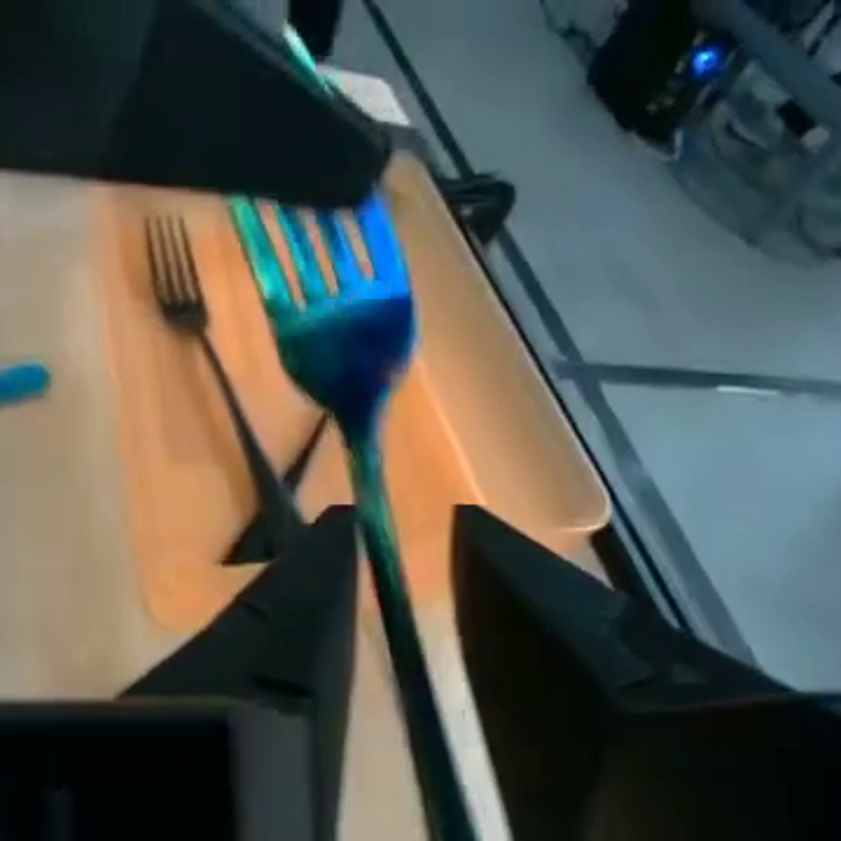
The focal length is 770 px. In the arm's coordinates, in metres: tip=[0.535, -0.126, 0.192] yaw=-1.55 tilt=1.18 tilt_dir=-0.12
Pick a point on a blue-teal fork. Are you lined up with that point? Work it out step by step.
Blue-teal fork: pixel (335, 316)
Where the gripper would land if lowered straight down: below the picture
Offset right in the picture ≈ -0.016 m
Offset up in the picture ≈ 0.039 m
Picture right, in the arm's axes = (cos(yaw), sin(yaw)) = (cos(-1.55), sin(-1.55)) = (0.021, -1.000)
Picture up, in the arm's axes = (-sin(yaw), cos(yaw)) = (1.000, 0.021)
Move = offset right * picture right + offset up * picture up = -0.016 * (0.021, -1.000) + 0.039 * (1.000, 0.021) = (0.039, 0.017) m
Target = tip + move = (0.535, -0.126) + (0.039, 0.017) = (0.574, -0.109) m
Length of the move = sqrt(0.039^2 + 0.017^2) = 0.043 m
Lined up (within 0.02 m)? 0.043 >= 0.02, so no
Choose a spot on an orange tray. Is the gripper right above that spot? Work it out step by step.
Orange tray: pixel (505, 433)
Where the gripper would land if lowered straight down: below the picture
Offset right in the picture ≈ 0.123 m
Offset up in the picture ≈ 0.202 m
Picture right, in the arm's axes = (cos(yaw), sin(yaw)) = (cos(-1.55), sin(-1.55)) = (0.021, -1.000)
Picture up, in the arm's axes = (-sin(yaw), cos(yaw)) = (1.000, 0.021)
Move = offset right * picture right + offset up * picture up = 0.123 * (0.021, -1.000) + 0.202 * (1.000, 0.021) = (0.205, -0.119) m
Target = tip + move = (0.535, -0.126) + (0.205, -0.119) = (0.740, -0.245) m
Length of the move = sqrt(0.205^2 + (-0.119)^2) = 0.237 m
Lined up (within 0.02 m)? 0.237 >= 0.02, so no
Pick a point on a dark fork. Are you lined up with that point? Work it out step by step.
Dark fork: pixel (183, 309)
Where the gripper would land if lowered straight down: below the picture
Offset right in the picture ≈ -0.044 m
Offset up in the picture ≈ 0.250 m
Picture right, in the arm's axes = (cos(yaw), sin(yaw)) = (cos(-1.55), sin(-1.55)) = (0.021, -1.000)
Picture up, in the arm's axes = (-sin(yaw), cos(yaw)) = (1.000, 0.021)
Move = offset right * picture right + offset up * picture up = -0.044 * (0.021, -1.000) + 0.250 * (1.000, 0.021) = (0.249, 0.049) m
Target = tip + move = (0.535, -0.126) + (0.249, 0.049) = (0.784, -0.077) m
Length of the move = sqrt(0.249^2 + 0.049^2) = 0.254 m
Lined up (within 0.02 m)? 0.254 >= 0.02, so no
